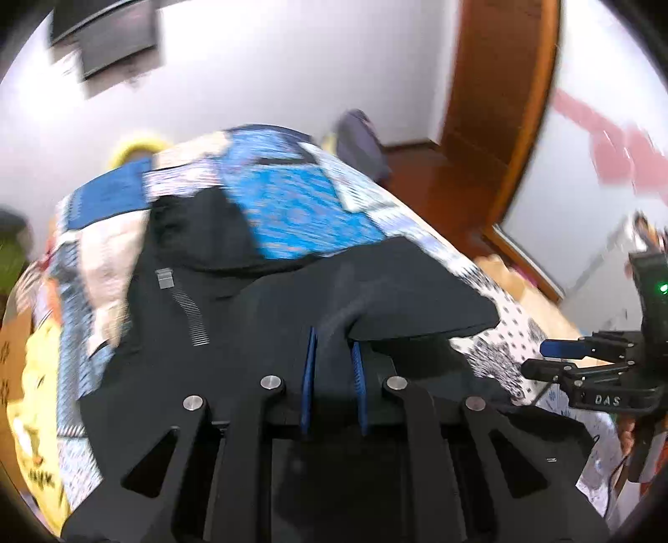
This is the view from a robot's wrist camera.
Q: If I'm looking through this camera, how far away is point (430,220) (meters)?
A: Approximately 1.25 m.
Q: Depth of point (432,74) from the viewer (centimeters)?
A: It's roughly 138 cm from the lens.
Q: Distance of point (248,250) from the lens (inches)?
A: 11 in, roughly.
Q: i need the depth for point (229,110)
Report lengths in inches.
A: About 40 in from the camera.
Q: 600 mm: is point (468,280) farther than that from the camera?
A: no
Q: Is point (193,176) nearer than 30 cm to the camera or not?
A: no
